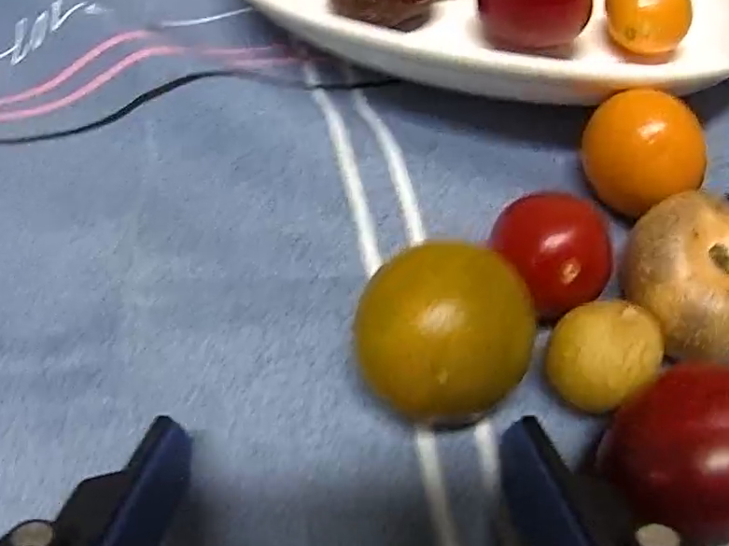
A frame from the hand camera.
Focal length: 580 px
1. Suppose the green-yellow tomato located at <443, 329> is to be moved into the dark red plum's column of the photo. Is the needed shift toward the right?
Yes.
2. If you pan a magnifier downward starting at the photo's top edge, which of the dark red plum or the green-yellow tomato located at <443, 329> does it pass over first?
The green-yellow tomato.
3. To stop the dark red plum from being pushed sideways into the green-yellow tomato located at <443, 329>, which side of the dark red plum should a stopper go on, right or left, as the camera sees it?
Left.
